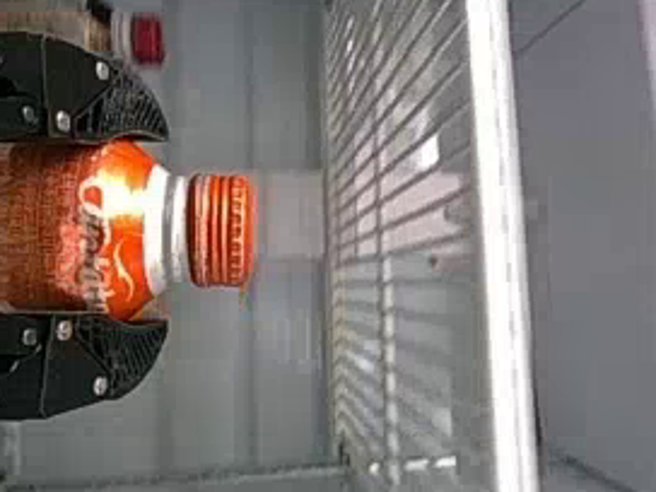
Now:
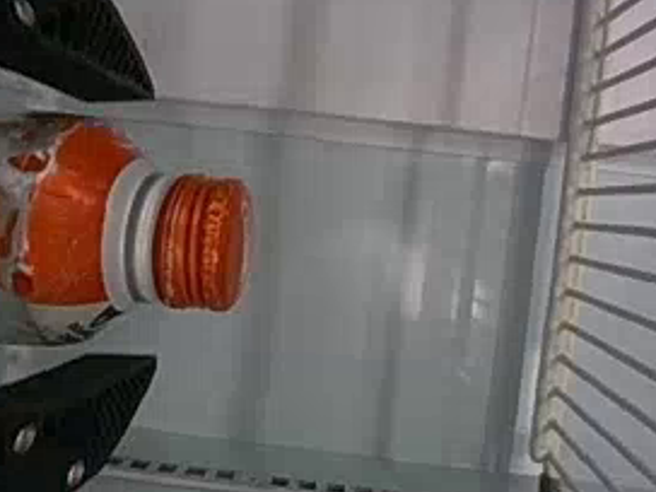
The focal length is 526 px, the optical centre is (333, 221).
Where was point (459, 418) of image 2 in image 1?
[296, 424]
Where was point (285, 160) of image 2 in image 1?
[174, 286]
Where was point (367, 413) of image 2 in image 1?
[241, 431]
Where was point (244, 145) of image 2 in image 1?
hidden
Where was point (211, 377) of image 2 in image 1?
[140, 427]
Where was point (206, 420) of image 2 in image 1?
[139, 456]
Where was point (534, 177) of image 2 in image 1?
[318, 277]
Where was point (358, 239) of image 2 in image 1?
[223, 326]
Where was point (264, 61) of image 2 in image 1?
hidden
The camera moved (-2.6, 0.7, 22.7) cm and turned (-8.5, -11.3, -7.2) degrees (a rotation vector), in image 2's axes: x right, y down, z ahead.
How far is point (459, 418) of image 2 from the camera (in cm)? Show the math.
Match in image 1: (296, 424)
Lens distortion: small
Corrected for the turn = (296, 424) rotated by (8.5, 11.3, 7.2) degrees = (380, 339)
Parallax in x = 380 - 459 = -79 px
Pixels from centre = 380 - 333 = 47 px
Depth = (focal length * move right - pixels from centre * move ahead) / parallax = (526 * (-2.6) - 47 * 22.7) / (-79) = (-1367.6 - 1066.9) / (-79) = -2434.5 / (-79) = 30.8 cm
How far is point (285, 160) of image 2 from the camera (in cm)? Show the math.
Match in image 1: (174, 286)
Lens distortion: small
Corrected for the turn = (174, 286) rotated by (8.5, 11.3, 7.2) degrees = (281, 193)
Parallax in y = 193 - 160 = 33 px
Pixels from centre = 193 - 221 = -28 px
Depth = (focal length * move down - pixels from centre * move ahead) / parallax = (526 * 0.7 - (-28) * 22.7) / 33 = (368.2 - (-635.6)) / 33 = 1003.8 / 33 = 30.4 cm
